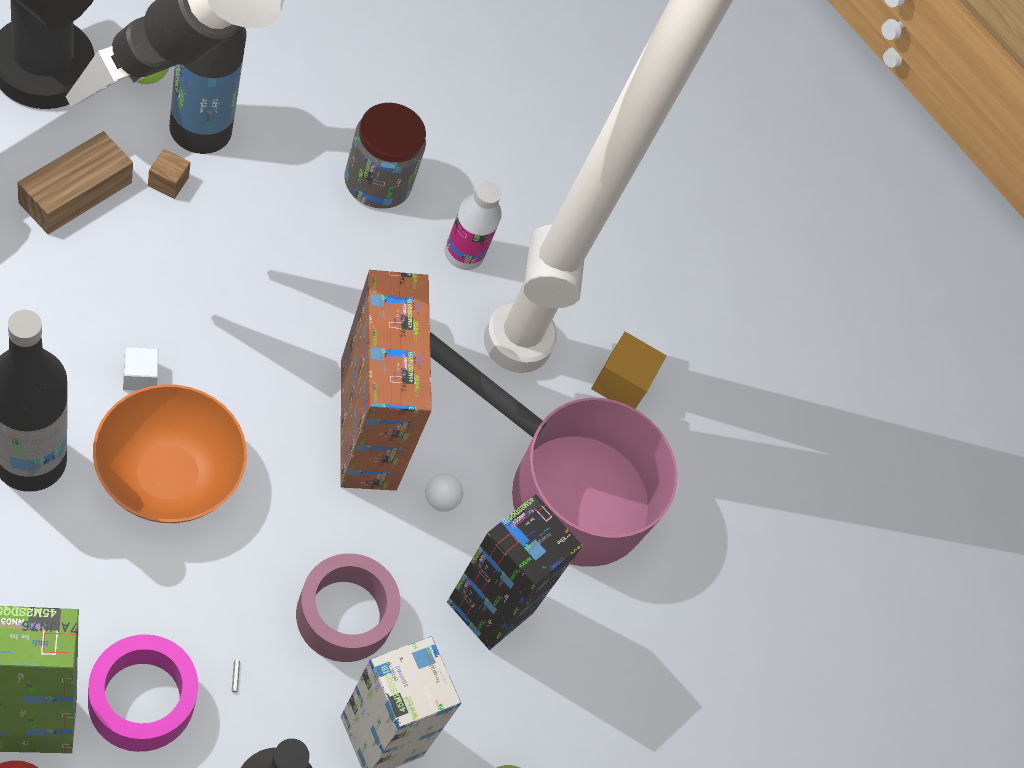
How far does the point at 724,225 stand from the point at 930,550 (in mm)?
491

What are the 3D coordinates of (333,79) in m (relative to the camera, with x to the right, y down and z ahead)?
(-0.227, -0.388, 2.105)

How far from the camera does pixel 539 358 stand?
194.9 cm

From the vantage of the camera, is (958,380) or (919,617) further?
(958,380)

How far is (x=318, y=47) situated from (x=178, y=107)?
251mm

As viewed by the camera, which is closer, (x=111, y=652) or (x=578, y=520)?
(x=111, y=652)

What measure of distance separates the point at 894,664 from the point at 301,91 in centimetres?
100.6

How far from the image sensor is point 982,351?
2150 mm

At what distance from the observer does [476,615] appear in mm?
1775

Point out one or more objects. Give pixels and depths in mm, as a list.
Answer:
- block (629, 371): 1940 mm
- jar (385, 155): 1934 mm

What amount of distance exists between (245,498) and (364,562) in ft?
0.522

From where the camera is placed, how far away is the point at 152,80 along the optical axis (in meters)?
2.010

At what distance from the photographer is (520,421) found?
72.23 inches

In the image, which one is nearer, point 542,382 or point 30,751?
point 30,751

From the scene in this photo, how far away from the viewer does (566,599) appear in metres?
1.852

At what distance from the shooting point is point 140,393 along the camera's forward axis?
1785 millimetres

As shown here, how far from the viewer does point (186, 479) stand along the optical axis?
1806mm

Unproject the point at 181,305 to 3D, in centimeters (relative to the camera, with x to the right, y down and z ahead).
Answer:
(-38.1, -9.1, 190.6)
